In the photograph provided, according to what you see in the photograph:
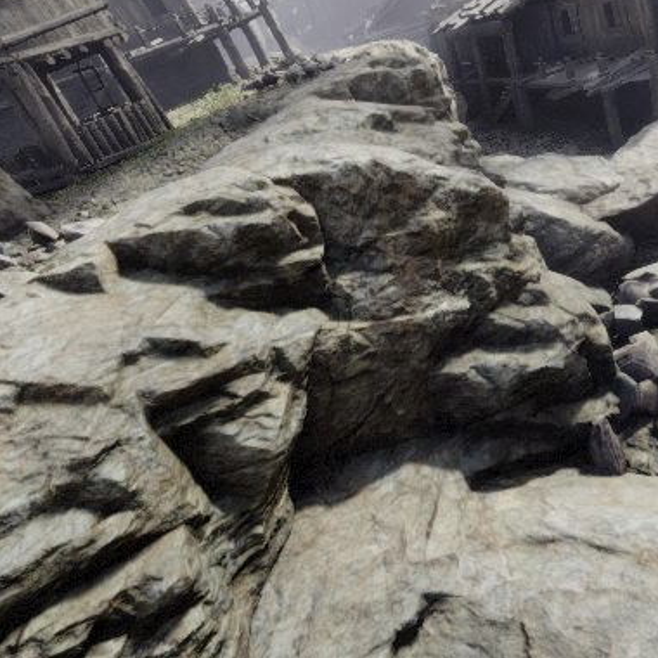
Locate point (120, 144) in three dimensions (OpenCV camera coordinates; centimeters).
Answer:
(-520, -477, 1458)

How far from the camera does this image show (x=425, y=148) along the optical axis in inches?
411

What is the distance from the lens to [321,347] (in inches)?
302

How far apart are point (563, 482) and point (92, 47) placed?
1501cm

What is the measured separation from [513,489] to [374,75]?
11.3 meters

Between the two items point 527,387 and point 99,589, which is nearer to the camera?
point 99,589

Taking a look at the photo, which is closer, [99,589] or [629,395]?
[99,589]

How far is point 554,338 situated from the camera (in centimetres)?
853

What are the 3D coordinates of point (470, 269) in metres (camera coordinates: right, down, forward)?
(2.30, -0.98, 8.65)

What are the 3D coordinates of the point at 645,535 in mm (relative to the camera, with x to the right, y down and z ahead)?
(3943, 2551, 6738)

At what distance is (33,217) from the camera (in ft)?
36.9

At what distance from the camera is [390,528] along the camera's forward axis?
773 centimetres

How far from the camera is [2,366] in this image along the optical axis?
6110 millimetres

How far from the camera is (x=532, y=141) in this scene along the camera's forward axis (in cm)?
2093

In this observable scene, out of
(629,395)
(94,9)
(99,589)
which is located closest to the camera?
(99,589)

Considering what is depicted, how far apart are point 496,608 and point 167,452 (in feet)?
13.6

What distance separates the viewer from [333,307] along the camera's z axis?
8.06 meters

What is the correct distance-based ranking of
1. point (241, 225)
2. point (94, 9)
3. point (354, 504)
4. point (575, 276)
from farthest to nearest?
point (94, 9), point (575, 276), point (354, 504), point (241, 225)

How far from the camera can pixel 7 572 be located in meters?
5.18

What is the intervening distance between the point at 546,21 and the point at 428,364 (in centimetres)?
1905

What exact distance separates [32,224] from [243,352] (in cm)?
443

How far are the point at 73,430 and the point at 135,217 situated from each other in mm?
3478
